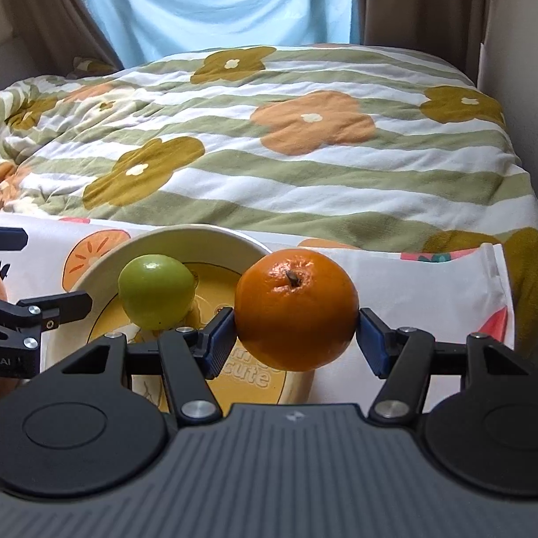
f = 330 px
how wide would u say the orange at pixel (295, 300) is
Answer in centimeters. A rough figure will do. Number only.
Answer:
5
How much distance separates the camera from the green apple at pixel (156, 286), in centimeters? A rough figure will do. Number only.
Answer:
19
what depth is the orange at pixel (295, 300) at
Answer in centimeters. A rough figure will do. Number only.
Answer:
12
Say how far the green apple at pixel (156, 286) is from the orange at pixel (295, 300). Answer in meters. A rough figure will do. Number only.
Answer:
0.11
